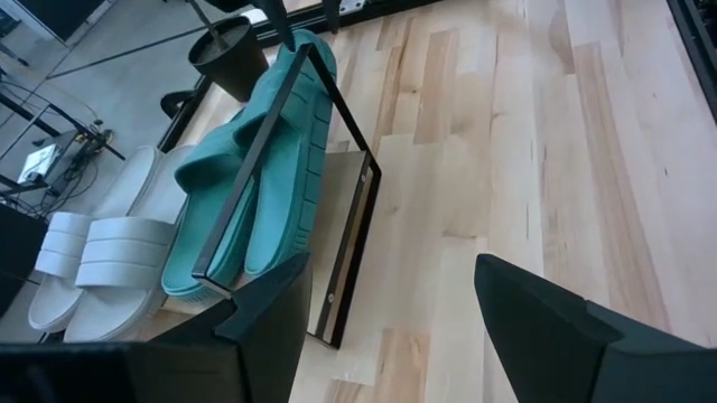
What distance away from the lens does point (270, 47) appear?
707 mm

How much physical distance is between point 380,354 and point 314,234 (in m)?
0.125

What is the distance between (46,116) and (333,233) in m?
4.070

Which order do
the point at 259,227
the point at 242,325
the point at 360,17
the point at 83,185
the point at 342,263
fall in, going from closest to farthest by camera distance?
the point at 242,325
the point at 259,227
the point at 342,263
the point at 360,17
the point at 83,185

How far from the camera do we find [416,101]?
0.470 meters

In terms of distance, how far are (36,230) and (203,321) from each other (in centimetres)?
294.0

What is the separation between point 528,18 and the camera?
0.475 meters

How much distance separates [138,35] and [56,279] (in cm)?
446.4

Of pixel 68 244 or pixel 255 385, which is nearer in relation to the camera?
pixel 255 385

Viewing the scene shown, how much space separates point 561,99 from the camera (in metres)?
0.387

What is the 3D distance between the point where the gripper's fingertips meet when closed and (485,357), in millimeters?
218

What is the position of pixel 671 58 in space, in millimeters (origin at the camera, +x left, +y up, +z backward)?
(-313, 148, -363)

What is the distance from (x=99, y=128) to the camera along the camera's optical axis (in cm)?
296.1

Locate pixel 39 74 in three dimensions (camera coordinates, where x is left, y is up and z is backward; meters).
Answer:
(3.680, 1.494, -4.107)

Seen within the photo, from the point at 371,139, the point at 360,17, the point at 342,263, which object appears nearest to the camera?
the point at 342,263

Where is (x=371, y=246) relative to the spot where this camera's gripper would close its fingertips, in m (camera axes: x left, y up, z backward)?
(0.000, -0.024, -0.265)

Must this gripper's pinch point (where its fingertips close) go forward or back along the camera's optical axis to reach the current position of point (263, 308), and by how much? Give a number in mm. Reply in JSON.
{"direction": "back", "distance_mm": 40}

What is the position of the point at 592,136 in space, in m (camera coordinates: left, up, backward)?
(-0.224, 0.067, -0.350)

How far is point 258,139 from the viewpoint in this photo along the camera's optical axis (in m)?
0.242

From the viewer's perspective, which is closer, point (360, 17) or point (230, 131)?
point (230, 131)

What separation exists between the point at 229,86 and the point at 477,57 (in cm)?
39.7

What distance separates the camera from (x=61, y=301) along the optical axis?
0.390 metres

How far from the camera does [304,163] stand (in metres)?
0.277

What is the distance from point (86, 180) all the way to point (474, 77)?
9.808 feet

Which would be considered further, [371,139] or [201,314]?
[371,139]

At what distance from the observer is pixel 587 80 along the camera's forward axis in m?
0.388

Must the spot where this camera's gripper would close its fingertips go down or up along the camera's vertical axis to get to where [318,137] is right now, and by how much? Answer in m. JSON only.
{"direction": "up", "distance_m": 0.076}
